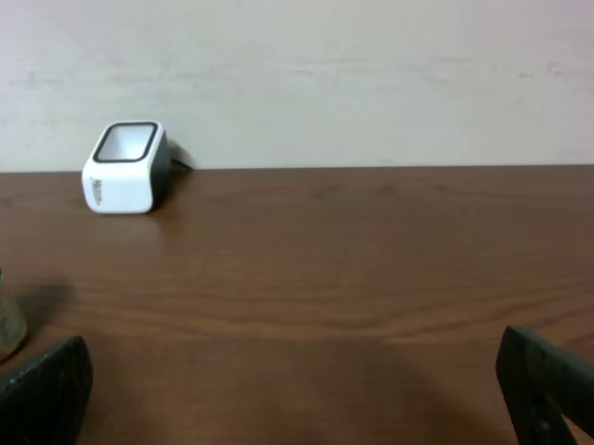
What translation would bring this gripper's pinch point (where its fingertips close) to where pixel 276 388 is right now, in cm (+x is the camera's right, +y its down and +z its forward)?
(-1.2, 8.2, 18.5)

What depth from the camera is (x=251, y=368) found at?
0.295 meters

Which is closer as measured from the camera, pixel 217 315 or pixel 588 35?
pixel 217 315

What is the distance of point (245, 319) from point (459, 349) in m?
0.171

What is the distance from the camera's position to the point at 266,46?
529 mm

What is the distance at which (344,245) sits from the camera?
42.8cm

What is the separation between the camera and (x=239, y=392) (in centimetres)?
27.9

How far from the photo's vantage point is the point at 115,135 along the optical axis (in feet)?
1.729

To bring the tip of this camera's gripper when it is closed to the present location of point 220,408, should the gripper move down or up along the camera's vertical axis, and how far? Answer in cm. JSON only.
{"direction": "down", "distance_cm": 9.1}

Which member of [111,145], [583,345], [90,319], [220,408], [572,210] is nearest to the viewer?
[220,408]

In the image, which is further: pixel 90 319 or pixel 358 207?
pixel 358 207

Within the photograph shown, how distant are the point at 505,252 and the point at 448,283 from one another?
0.276ft

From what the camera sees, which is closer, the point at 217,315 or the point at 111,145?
the point at 217,315

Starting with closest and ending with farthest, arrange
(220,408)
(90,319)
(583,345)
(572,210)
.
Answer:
1. (220,408)
2. (583,345)
3. (90,319)
4. (572,210)

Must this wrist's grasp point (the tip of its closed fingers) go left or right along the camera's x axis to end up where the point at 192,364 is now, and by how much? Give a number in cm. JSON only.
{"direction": "left", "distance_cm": 7.6}

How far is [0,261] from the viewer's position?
0.424m

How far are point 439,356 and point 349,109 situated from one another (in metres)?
0.371

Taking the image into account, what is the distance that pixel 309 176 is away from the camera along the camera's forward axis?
0.583 meters

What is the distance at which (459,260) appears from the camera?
0.400 metres

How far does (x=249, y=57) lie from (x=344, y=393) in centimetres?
43.9

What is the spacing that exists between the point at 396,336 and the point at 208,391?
5.84 inches

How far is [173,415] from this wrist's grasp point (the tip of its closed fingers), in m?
0.210

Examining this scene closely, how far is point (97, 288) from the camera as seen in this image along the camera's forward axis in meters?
0.380

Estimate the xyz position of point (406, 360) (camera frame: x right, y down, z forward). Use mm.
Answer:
(81, 102, 298)

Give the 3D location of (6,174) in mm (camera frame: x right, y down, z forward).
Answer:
(-467, -77, 631)

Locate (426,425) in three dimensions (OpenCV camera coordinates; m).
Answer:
(0.082, 0.128, 0.254)

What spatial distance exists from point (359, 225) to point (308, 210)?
7.0 cm
